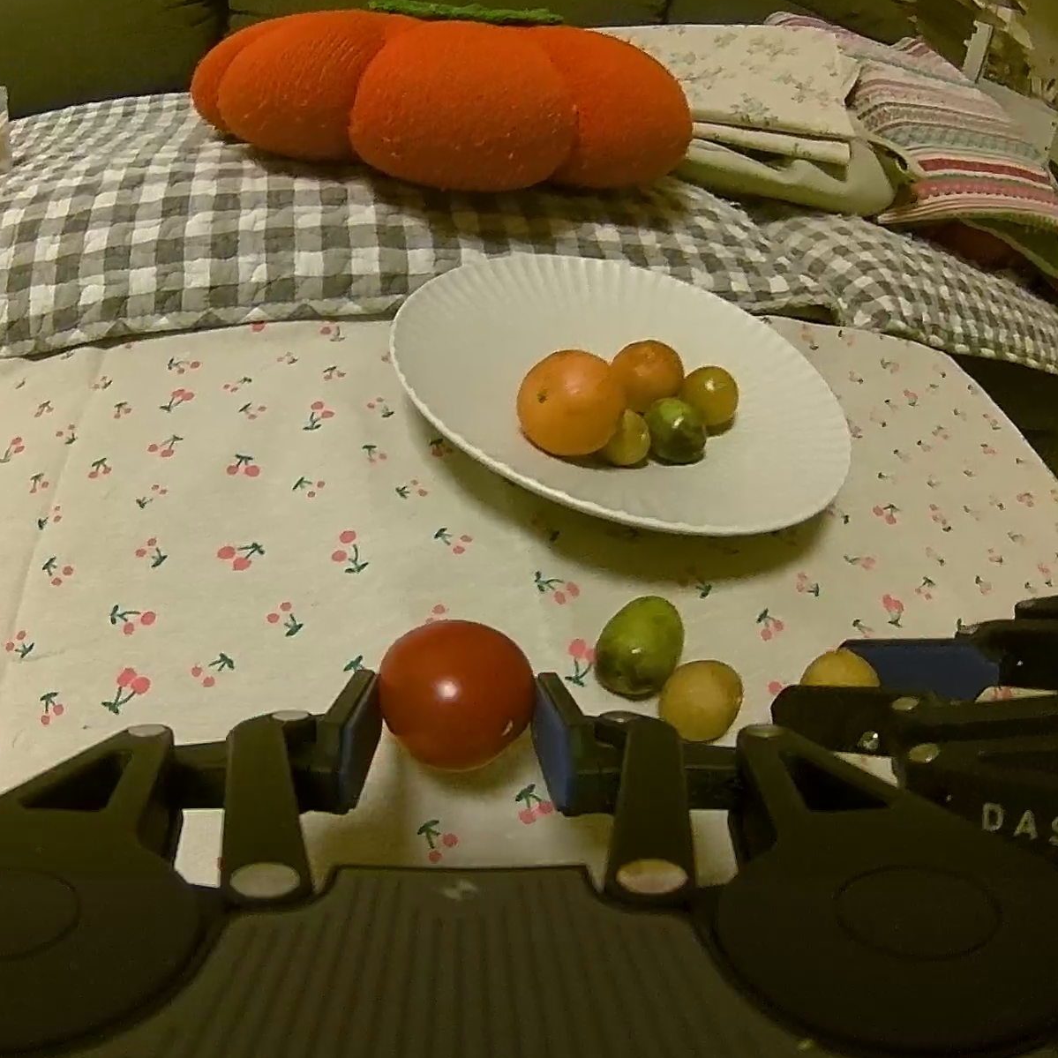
**Question:** Pick the bigger one in real life: the large orange knitted pumpkin cushion located at column 448, row 104 or the red tomato located at column 453, row 681.
A) the red tomato B) the large orange knitted pumpkin cushion
**Answer:** B) the large orange knitted pumpkin cushion

**Question:** To land on the red tomato located at column 453, row 681, should the large orange knitted pumpkin cushion located at column 448, row 104 move up or down on screen?
A) up B) down
**Answer:** B) down

**Question:** If a person carried the red tomato located at column 453, row 681 to the yellow-green fruit located at column 640, row 646, would they be moving it farther from the camera or closer to the camera?
A) farther B) closer
**Answer:** A) farther

**Question:** Toward the white fluted plate located at column 473, row 331: must the yellow-green fruit located at column 640, row 646 shift left or right in the frame?
A) right B) left
**Answer:** B) left

**Question:** Which direction, right or left, would a robot push the large orange knitted pumpkin cushion located at column 448, row 104 to get it to the yellow-green fruit located at column 640, row 646?
A) right B) left
**Answer:** A) right

**Question:** To get to the white fluted plate located at column 473, row 331, does the large orange knitted pumpkin cushion located at column 448, row 104 need to travel up or down in the frame?
A) down B) up
**Answer:** A) down

